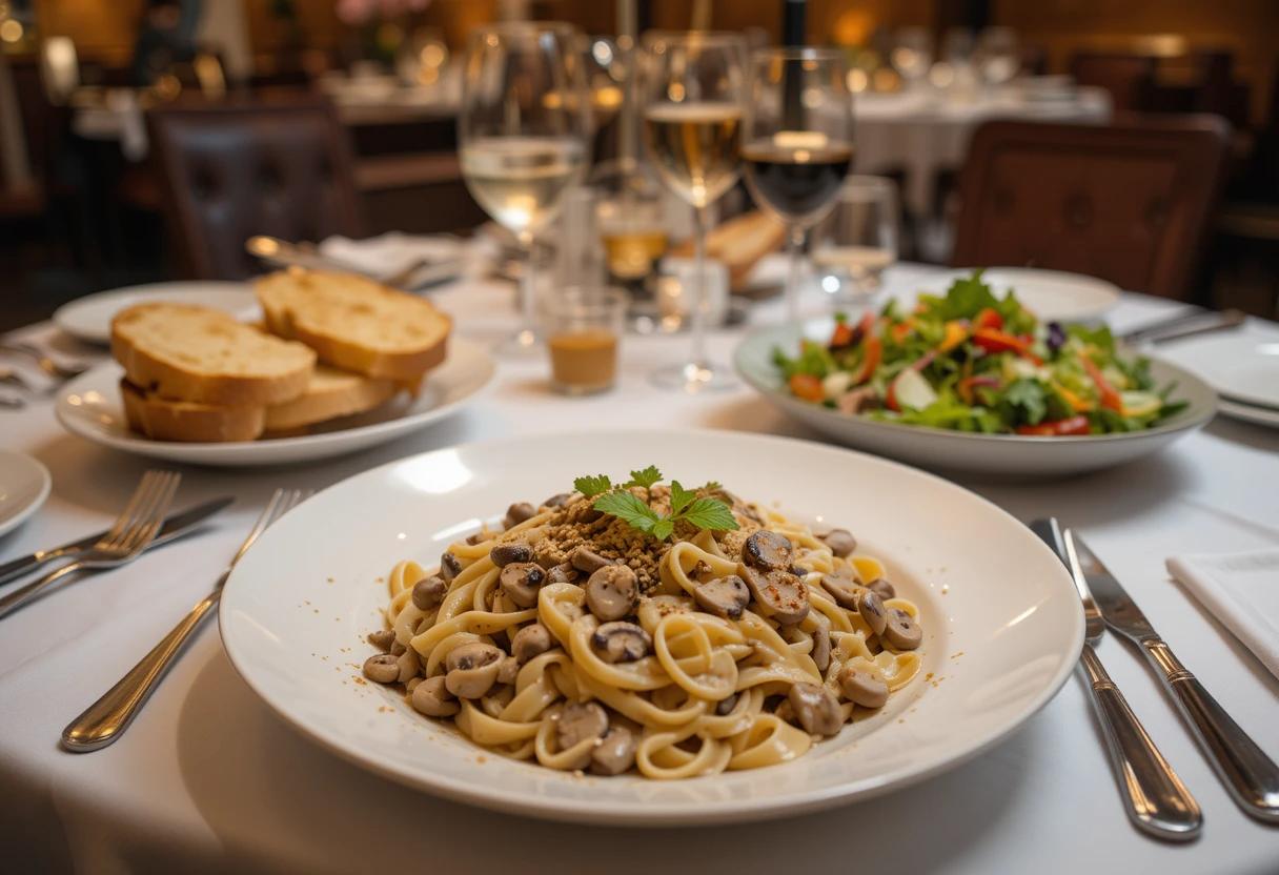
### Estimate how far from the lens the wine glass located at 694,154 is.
around 87.7 centimeters

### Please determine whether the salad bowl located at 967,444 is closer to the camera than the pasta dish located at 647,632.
nope

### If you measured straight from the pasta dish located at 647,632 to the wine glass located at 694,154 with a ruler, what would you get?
around 42.5 centimeters

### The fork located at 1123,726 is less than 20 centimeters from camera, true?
nope

